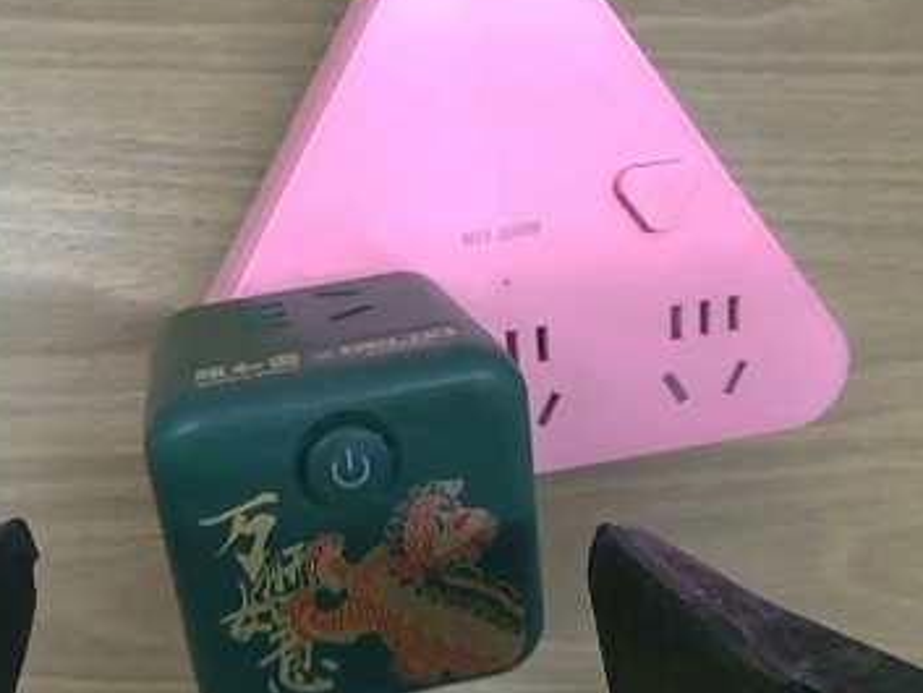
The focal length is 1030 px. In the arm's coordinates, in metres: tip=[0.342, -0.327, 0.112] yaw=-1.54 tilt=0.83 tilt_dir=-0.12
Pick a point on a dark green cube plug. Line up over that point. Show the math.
Dark green cube plug: at (335, 435)
Spot straight below the gripper: (311, 546)
Gap right in the picture ≈ 0.004 m
Gap up in the picture ≈ 0.017 m
Picture right, in the arm's axes = (cos(yaw), sin(yaw)) = (cos(-1.54), sin(-1.54)) = (0.031, -1.000)
Picture up, in the arm's axes = (-sin(yaw), cos(yaw)) = (1.000, 0.031)
Move = gap right · picture right + gap up · picture up = 0.004 · (0.031, -1.000) + 0.017 · (1.000, 0.031) = (0.017, -0.003) m
Target = tip + move = (0.342, -0.327) + (0.017, -0.003) = (0.359, -0.330) m
Distance to move = √(0.017² + (-0.003)²) = 0.017 m
Lined up before moving (within 0.02 m)? 0.017 < 0.02, so yes
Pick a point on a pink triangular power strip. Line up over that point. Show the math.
Pink triangular power strip: at (487, 139)
Spot straight below the gripper: (311, 546)
Gap right in the picture ≈ 0.040 m
Gap up in the picture ≈ 0.069 m
Picture right, in the arm's axes = (cos(yaw), sin(yaw)) = (cos(-1.54), sin(-1.54)) = (0.031, -1.000)
Picture up, in the arm's axes = (-sin(yaw), cos(yaw)) = (1.000, 0.031)
Move = gap right · picture right + gap up · picture up = 0.040 · (0.031, -1.000) + 0.069 · (1.000, 0.031) = (0.070, -0.038) m
Target = tip + move = (0.342, -0.327) + (0.070, -0.038) = (0.412, -0.365) m
Distance to move = √(0.070² + (-0.038)²) = 0.080 m
Lined up before moving (within 0.02 m)? 0.080 ≥ 0.02, so no
